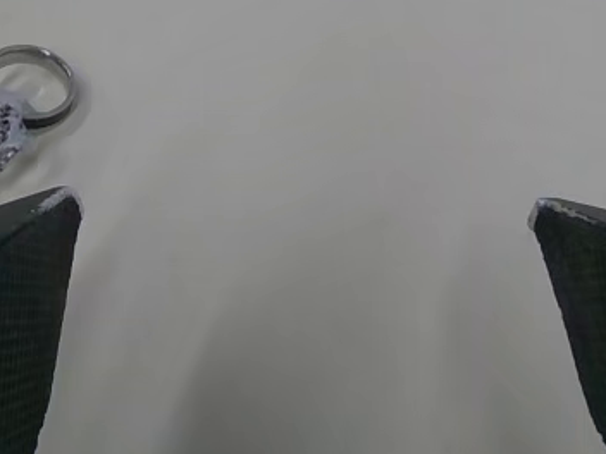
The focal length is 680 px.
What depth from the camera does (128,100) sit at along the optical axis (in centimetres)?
15.9

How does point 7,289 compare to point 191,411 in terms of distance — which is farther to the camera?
point 191,411

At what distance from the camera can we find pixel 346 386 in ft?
0.419

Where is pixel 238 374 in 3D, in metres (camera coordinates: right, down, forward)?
(-0.012, 0.027, 0.128)

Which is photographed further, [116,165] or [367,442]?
[116,165]

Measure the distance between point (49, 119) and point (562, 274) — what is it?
0.378 feet

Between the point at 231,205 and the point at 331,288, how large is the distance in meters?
0.029

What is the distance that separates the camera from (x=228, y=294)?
0.137 metres

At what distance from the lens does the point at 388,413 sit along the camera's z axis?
0.124m

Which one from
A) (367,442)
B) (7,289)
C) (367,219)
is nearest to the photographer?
(7,289)

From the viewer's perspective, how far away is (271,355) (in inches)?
5.15

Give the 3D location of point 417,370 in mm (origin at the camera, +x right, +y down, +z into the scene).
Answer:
(21, 26, 128)

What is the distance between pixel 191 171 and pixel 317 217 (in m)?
0.031

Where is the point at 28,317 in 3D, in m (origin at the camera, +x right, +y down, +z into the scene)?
(-0.032, 0.011, 0.078)

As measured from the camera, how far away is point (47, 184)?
0.147 metres

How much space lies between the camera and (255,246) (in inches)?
5.61

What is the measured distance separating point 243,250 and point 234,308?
0.044 ft

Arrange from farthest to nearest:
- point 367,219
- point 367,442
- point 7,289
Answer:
1. point 367,219
2. point 367,442
3. point 7,289

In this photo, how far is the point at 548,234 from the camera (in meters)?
0.102

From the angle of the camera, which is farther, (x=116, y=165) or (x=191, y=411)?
(x=116, y=165)

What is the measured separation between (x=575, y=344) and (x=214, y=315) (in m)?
0.067

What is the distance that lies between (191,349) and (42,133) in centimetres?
6.6

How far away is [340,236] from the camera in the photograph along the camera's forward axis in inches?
5.68
